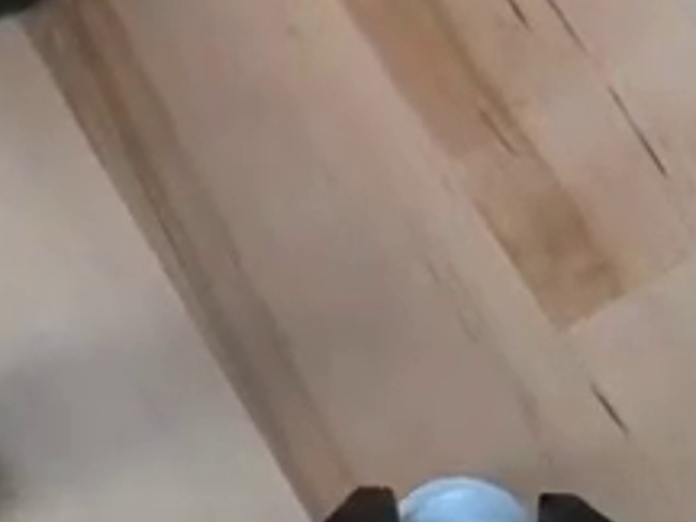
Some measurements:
What distance is there between the spot at pixel <352, 20> and the spot at pixel <53, 433>? I need it in inches. Answer in JSON.
Answer: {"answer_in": 3.0}
Compute the depth of the spot at pixel <233, 236> in camera coordinates. I need it in inches. Answer in JSON.
Answer: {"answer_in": 6.0}
Can you tell how far the spot at pixel <426, 175> is from the camera? I need it in inches. Answer in JSON.
Answer: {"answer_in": 6.1}
What is the depth value of the spot at pixel <559, 443>? I need it in inches. Answer in JSON.
Answer: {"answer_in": 5.7}
Could you estimate how far the spot at pixel <304, 17> is from the camera? I need it in inches. Answer in JSON.
Answer: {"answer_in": 6.4}
Based on this photo, what's the distance between the spot at pixel <233, 236> and the spot at pixel <559, 443>? I need it in inches. Answer in JSON.
Answer: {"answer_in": 2.2}
Can you tell how far the spot at pixel <53, 433> is from the camera? I need it in inches. Answer in JSON.
Answer: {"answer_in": 5.6}
